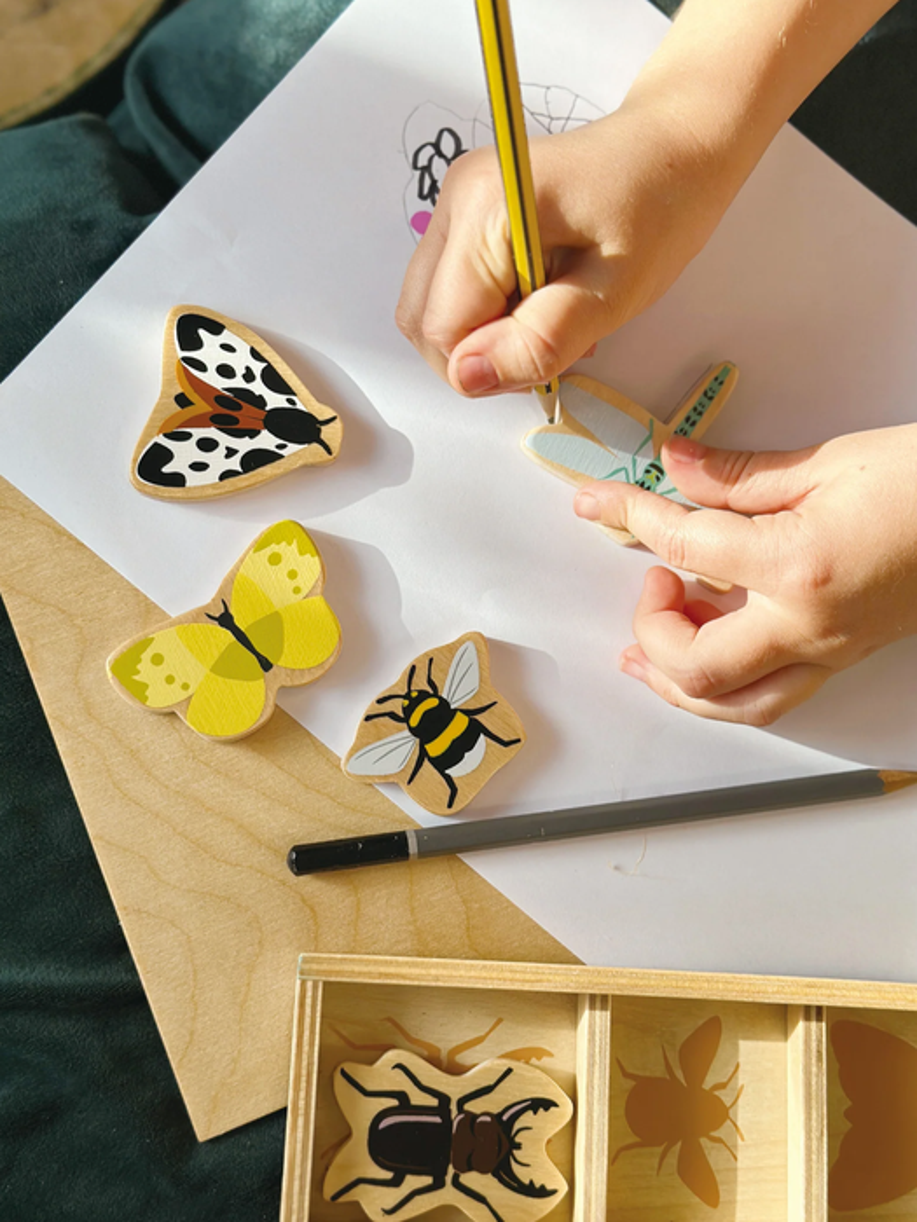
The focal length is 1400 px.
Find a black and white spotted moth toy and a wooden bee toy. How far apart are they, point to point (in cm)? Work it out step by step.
Black and white spotted moth toy: pixel (227, 412), depth ~ 33.3 cm
Wooden bee toy: pixel (439, 728), depth ~ 33.3 cm
Offset across the image ~ 9.1 cm
Depth offset = 33.3 - 33.3 = 0.0 cm
Total distance = sqrt(offset across the image**2 + depth offset**2) = sqrt(9.1**2 + 0.0**2) = 9.1 cm
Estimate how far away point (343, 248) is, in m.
0.342
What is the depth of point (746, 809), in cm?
33.8
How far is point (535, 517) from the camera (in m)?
0.343
